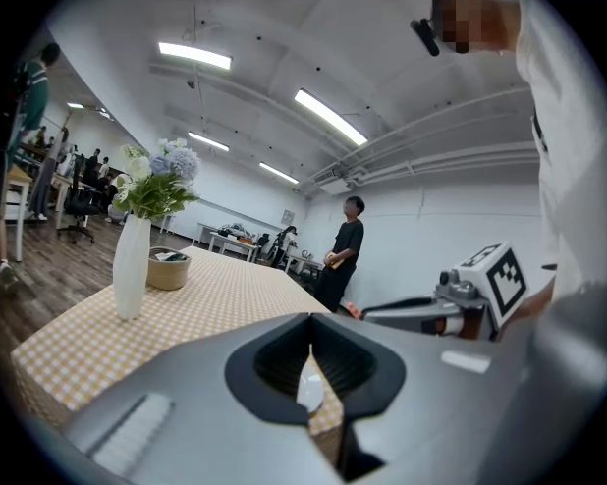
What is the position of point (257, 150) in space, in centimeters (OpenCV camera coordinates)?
(-135.1, -269.9, 383.2)

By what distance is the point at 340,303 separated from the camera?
3.01m

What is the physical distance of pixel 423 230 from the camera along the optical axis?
2.00 metres

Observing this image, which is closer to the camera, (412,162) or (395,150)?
(412,162)

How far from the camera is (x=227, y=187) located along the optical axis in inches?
182.15

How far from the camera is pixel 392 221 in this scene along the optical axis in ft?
8.44

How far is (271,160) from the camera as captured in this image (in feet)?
13.42

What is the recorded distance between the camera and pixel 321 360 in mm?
89

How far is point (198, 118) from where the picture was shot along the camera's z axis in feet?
9.16

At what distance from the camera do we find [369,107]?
6.003 feet

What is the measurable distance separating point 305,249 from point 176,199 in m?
4.79

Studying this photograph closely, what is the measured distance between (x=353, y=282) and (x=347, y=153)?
290.7 centimetres

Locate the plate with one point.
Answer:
[309,389]

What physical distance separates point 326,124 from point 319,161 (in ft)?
4.38

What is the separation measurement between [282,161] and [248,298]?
4.58 metres

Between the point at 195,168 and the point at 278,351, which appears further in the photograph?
the point at 195,168

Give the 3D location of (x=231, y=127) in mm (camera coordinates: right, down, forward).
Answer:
(-1966, -3115, 3159)

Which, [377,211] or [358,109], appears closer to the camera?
[358,109]
